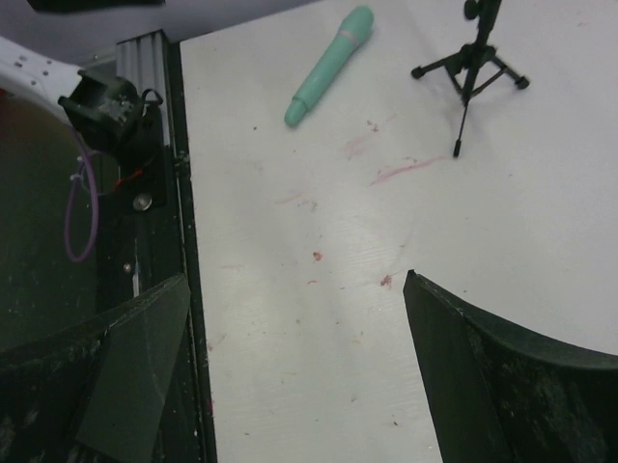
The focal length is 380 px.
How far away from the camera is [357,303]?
0.457m

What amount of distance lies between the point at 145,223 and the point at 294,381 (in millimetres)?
311

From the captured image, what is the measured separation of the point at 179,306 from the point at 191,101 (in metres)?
0.577

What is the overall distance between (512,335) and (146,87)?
729mm

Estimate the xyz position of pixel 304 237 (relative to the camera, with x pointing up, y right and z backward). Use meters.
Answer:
(-0.005, -0.009, -0.502)

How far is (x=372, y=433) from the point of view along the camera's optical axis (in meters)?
0.399

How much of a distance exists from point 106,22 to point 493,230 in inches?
29.38

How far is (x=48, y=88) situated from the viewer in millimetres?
457

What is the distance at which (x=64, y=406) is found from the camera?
0.241 ft

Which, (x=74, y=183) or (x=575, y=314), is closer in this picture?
(x=575, y=314)

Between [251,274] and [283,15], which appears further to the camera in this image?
[283,15]

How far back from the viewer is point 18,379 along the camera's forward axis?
2.45 inches

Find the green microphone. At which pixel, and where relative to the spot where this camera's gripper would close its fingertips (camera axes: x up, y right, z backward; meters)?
[328, 65], offset (0.278, 0.032, -0.429)

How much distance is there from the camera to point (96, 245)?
54.6 centimetres

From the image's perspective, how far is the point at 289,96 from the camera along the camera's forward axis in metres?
0.604

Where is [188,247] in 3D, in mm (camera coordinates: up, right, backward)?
(-19, -171, -527)

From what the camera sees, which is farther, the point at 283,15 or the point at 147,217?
the point at 283,15

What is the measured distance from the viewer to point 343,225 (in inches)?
19.70
